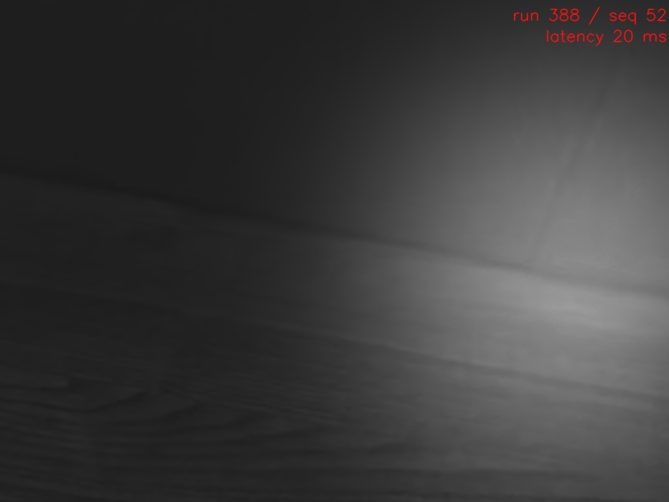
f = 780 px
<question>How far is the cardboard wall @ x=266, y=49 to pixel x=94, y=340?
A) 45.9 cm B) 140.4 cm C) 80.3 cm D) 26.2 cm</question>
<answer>D)</answer>
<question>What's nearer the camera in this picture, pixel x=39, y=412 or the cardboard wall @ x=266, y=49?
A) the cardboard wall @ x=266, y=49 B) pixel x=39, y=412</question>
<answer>B)</answer>
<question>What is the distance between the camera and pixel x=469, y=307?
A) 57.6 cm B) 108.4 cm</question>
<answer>A)</answer>
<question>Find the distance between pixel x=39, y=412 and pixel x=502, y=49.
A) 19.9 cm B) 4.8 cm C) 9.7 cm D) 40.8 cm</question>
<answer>D)</answer>
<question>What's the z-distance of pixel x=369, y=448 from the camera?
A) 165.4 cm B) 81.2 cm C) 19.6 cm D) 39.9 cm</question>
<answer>D)</answer>
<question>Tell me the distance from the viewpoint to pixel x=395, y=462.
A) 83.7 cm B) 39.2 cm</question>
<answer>B)</answer>
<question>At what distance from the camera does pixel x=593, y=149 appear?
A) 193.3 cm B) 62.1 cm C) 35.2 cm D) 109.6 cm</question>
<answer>B)</answer>
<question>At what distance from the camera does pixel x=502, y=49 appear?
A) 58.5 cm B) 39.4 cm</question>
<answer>A)</answer>
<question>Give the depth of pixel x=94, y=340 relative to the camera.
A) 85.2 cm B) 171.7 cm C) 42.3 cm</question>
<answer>C)</answer>
